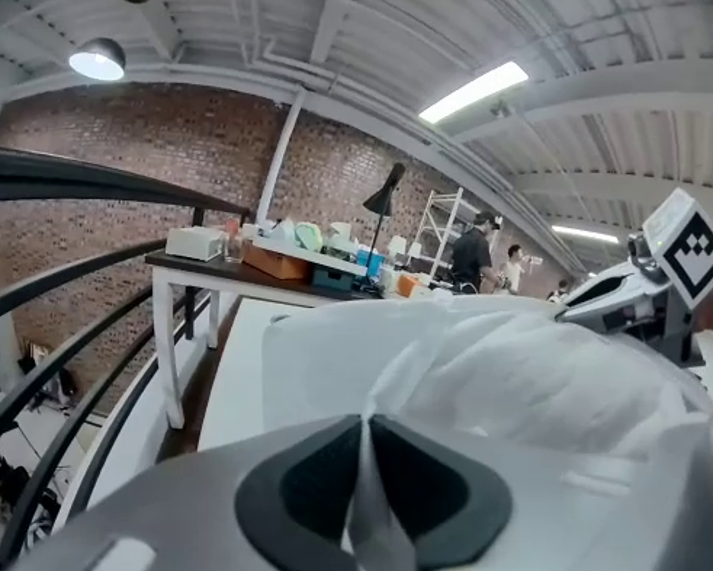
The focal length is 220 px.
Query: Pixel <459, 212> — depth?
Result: 3.02 m
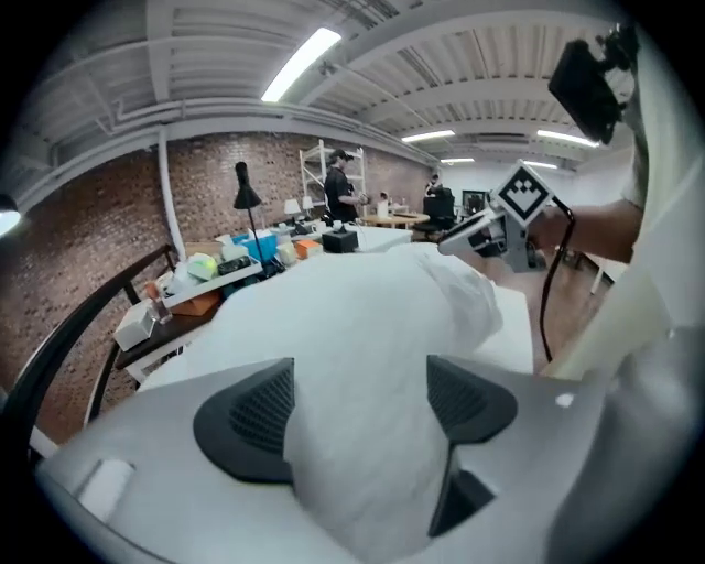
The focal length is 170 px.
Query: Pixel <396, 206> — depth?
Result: 4.08 m
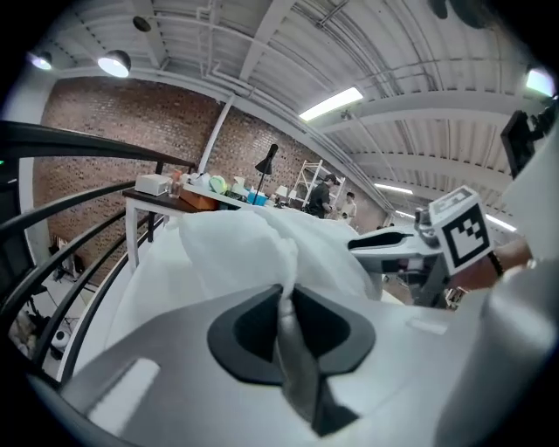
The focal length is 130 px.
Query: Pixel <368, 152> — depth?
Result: 3.04 m
